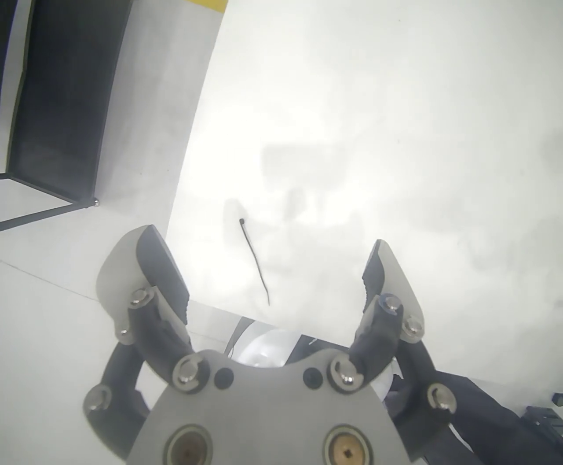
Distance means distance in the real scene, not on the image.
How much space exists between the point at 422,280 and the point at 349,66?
217mm

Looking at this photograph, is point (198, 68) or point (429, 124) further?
point (198, 68)

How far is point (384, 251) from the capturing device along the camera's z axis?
10.9 centimetres

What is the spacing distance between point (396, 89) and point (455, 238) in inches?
6.08

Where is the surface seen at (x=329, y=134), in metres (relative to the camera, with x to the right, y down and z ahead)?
(0.047, -0.083, 0.178)

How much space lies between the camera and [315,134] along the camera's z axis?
0.18 m

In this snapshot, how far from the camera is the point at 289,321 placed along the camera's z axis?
0.24m

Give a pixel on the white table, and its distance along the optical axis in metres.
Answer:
(360,110), 0.172 metres

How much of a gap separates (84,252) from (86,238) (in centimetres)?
6.9

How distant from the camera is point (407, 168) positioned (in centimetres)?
18.6

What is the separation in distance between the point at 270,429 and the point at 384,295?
0.207 ft

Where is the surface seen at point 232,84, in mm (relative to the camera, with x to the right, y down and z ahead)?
(-34, -119, 167)

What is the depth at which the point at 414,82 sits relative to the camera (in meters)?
0.16

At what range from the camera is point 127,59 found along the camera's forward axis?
29.19 inches

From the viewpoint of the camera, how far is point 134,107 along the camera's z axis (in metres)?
0.78

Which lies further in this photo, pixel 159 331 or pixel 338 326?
pixel 338 326

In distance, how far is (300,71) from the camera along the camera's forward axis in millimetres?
163

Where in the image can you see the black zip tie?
[255, 257]

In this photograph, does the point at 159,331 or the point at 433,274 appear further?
the point at 433,274
